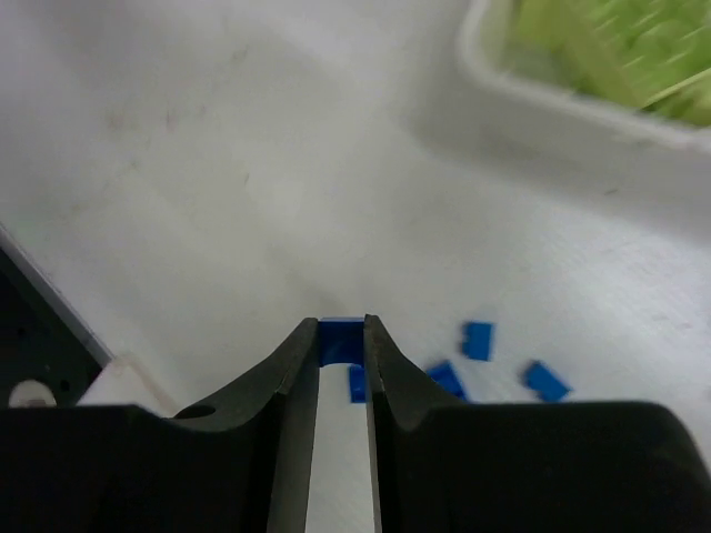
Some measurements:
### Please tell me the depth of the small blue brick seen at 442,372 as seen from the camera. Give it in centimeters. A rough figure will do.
Somewhere near 19 centimeters.

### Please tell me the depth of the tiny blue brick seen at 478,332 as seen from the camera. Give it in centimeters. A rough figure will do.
Somewhere near 18 centimeters.

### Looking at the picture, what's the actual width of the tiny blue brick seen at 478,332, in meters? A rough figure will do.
Best guess: 0.01 meters.

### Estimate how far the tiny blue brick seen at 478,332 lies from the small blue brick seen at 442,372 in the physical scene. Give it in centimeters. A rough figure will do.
Looks like 2 centimeters.

